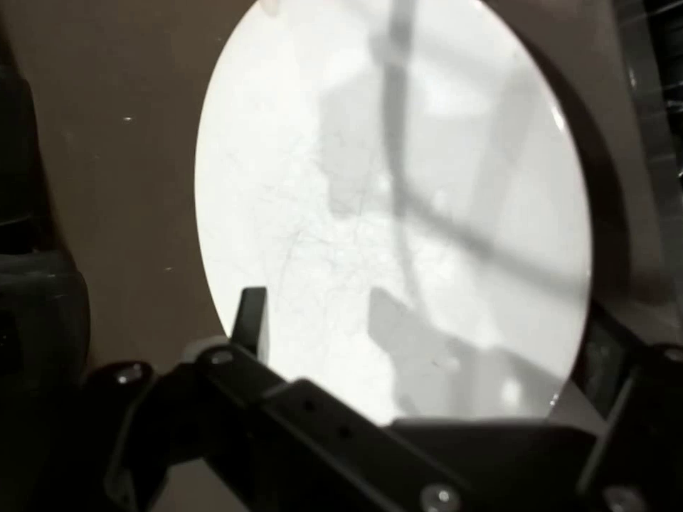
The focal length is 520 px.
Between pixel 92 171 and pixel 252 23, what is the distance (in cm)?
24.8

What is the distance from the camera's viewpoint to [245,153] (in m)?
0.248

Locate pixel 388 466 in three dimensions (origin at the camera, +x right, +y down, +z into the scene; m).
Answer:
(0.007, 0.030, 0.075)

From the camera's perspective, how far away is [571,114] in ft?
0.560

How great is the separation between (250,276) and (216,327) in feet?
0.305

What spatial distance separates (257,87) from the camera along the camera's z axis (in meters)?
0.233

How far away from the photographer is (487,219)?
6.54 inches

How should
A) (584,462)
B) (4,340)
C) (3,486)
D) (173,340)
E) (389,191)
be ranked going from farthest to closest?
(3,486), (4,340), (173,340), (389,191), (584,462)

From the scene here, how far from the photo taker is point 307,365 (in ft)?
0.792

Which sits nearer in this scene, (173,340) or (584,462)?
(584,462)

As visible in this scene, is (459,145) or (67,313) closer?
(459,145)

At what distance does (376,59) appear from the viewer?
7.43 inches

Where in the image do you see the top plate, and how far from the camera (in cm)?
(319, 235), 22.9 cm

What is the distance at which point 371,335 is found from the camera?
215mm

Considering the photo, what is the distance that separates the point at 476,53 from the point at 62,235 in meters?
0.442

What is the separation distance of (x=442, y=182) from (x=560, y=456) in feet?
0.349

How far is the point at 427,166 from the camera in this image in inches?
7.18

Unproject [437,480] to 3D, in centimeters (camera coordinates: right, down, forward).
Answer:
(1.3, 3.1, 7.3)
